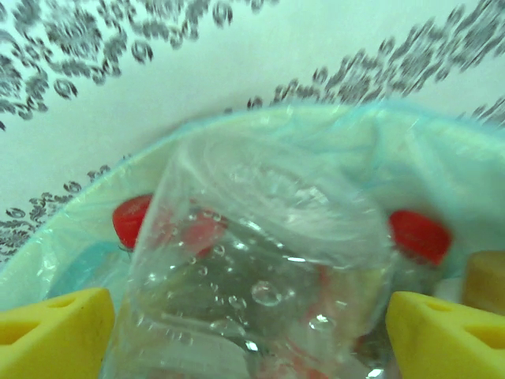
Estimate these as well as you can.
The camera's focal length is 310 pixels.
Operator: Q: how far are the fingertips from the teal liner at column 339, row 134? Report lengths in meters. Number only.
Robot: 0.093
